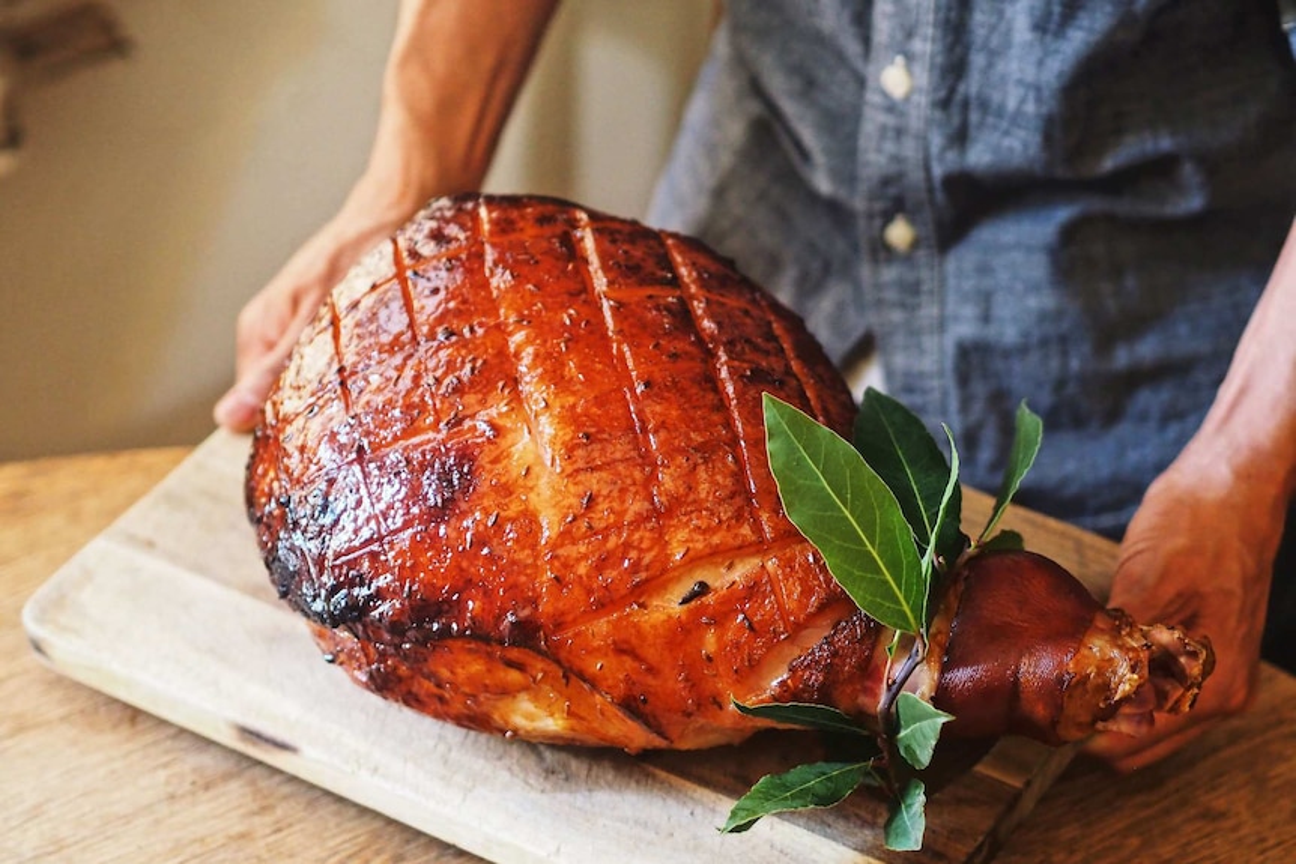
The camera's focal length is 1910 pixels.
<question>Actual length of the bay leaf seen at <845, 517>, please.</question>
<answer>10.1 cm</answer>
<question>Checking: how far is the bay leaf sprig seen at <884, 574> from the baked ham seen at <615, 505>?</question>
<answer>10.4 cm</answer>
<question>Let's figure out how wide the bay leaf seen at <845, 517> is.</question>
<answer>3.4 cm</answer>
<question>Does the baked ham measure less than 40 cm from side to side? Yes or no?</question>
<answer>yes</answer>
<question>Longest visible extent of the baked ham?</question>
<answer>36.6 cm</answer>
